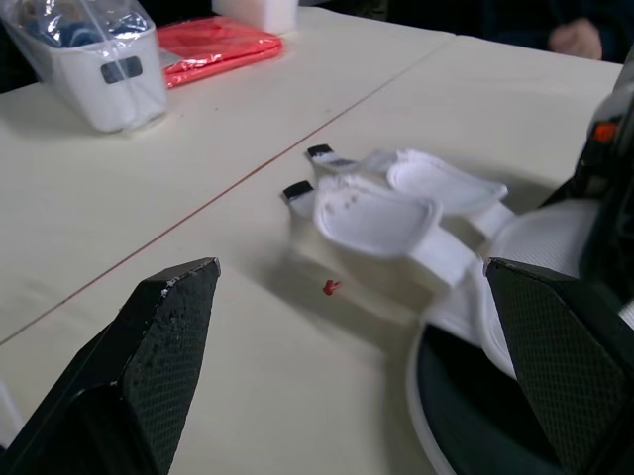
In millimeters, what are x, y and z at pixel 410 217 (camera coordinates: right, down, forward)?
(50, -11, 211)

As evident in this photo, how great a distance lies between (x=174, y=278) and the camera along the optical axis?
75 millimetres

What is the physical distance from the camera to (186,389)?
0.254 ft

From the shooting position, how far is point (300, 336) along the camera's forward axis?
0.201 m

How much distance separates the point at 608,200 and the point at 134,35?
35.9cm

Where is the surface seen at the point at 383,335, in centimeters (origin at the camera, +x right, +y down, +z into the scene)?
(3.3, 5.1, 19.9)

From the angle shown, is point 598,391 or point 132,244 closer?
point 598,391

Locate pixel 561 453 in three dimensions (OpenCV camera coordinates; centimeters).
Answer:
(4.4, 4.0, 7.0)

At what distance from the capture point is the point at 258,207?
0.902ft

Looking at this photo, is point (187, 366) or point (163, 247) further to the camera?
point (163, 247)

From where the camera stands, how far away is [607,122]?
0.190 metres

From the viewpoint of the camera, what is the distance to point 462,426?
163 mm

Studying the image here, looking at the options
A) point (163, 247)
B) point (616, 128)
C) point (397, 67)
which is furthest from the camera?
point (397, 67)

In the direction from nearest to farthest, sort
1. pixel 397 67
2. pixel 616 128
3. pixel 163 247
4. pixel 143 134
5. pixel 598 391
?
pixel 598 391
pixel 616 128
pixel 163 247
pixel 143 134
pixel 397 67

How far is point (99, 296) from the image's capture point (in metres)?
0.215

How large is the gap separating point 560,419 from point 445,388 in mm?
112

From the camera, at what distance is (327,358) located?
19.1cm

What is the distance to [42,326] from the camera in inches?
7.87

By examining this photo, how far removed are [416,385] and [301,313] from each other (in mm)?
69

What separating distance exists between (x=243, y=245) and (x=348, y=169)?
110 millimetres

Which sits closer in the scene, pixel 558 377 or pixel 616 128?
pixel 558 377

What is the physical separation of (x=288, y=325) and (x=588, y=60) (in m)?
0.615
